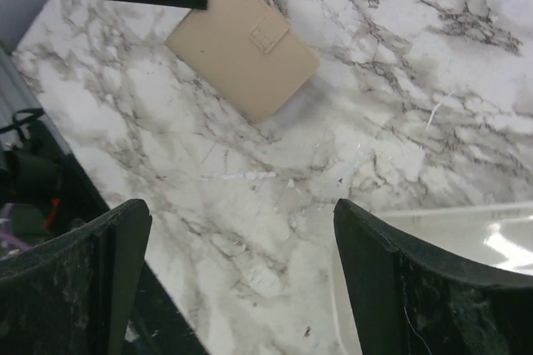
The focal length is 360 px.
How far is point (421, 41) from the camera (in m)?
0.30
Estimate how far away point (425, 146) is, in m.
0.29
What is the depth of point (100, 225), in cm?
10.9
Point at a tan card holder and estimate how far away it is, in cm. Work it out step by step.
Location: (234, 41)
Edge pixels: (206, 10), (293, 93)
Size in pixels = √((293 - 206)² + (93 - 10)²) = 120 px
True size ≈ 9.2 cm
Depth = focal length · true size / size in pixels = 360 · 9.2 / 120 = 27.6 cm
